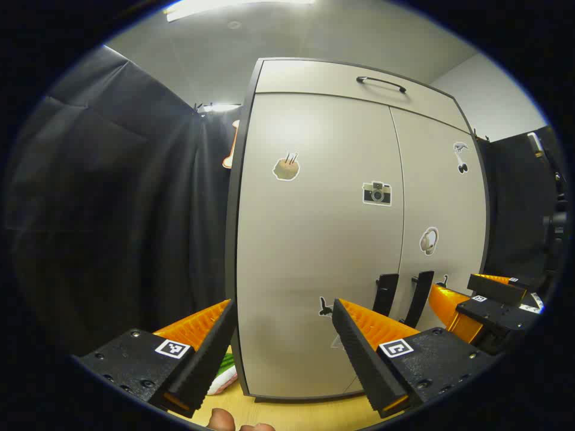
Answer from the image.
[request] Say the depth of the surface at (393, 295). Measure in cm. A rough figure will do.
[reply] About 22 centimetres from the camera.
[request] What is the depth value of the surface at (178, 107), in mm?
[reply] Close to 596 millimetres.
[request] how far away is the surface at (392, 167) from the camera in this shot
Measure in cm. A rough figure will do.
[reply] Approximately 27 centimetres.
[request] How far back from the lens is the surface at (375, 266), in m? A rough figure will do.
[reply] Depth: 0.26 metres.
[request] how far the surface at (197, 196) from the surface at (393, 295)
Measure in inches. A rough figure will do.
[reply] Roughly 32 inches in a straight line.
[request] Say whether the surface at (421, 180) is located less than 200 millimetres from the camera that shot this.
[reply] no
